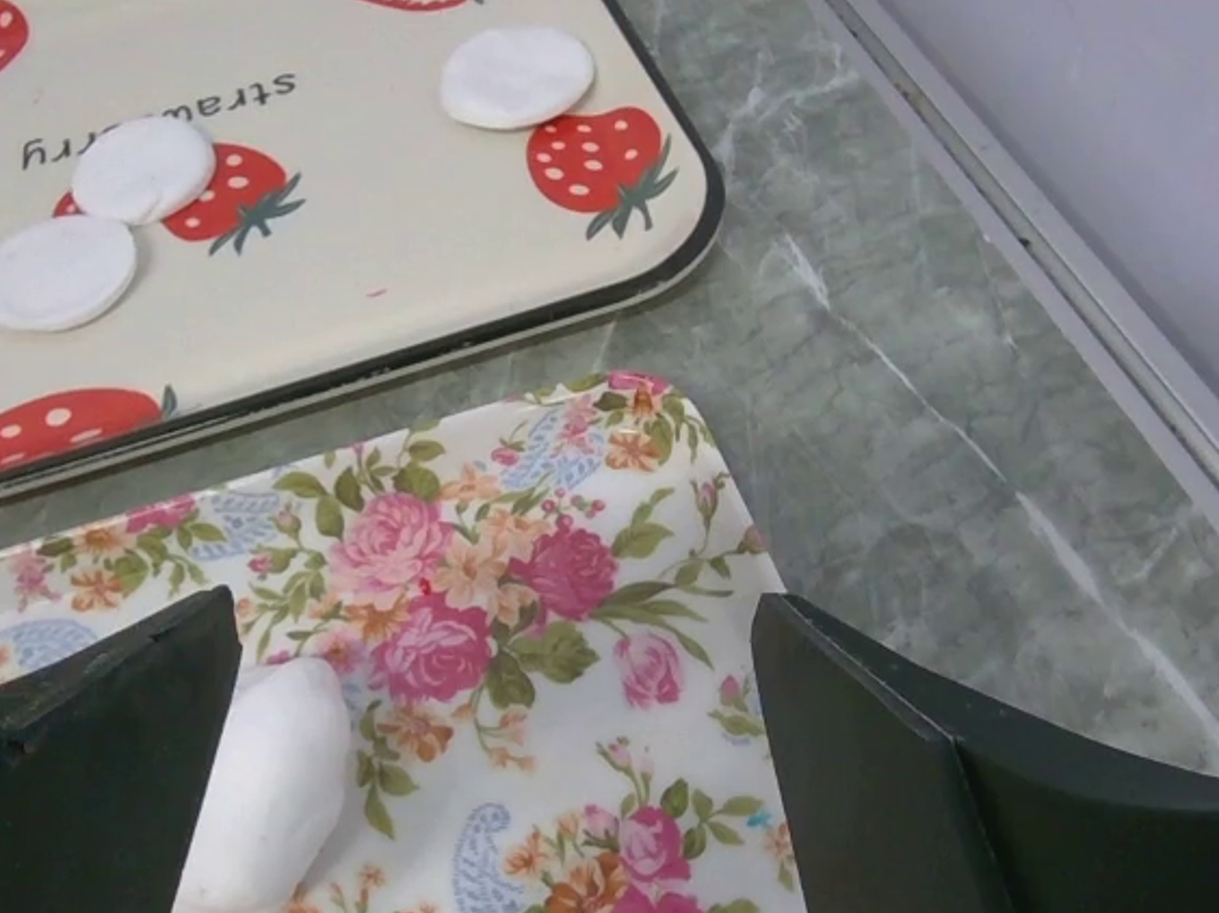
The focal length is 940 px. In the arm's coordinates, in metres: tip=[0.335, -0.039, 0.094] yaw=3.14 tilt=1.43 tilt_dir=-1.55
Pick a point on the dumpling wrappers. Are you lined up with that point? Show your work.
Dumpling wrappers: at (53, 273)
Spot straight below the gripper: (554, 771)
Error right in the image ≈ -0.167 m
Error up in the image ≈ 0.168 m
Image right, in the arm's axes = (cos(yaw), sin(yaw)) = (cos(3.14), sin(3.14)) = (-1.000, 0.002)
Image up, in the arm's axes = (-sin(yaw), cos(yaw)) = (-0.002, -1.000)
Move = error right × image right + error up × image up = -0.167 × (-1.000, 0.002) + 0.168 × (-0.002, -1.000) = (0.167, -0.168) m
Goal = tip + move = (0.335, -0.039) + (0.167, -0.168) = (0.502, -0.207) m
Length of the move = √(0.167² + (-0.168)²) = 0.237 m
Lined up (within 0.02 m)? 0.237 ≥ 0.02, so no
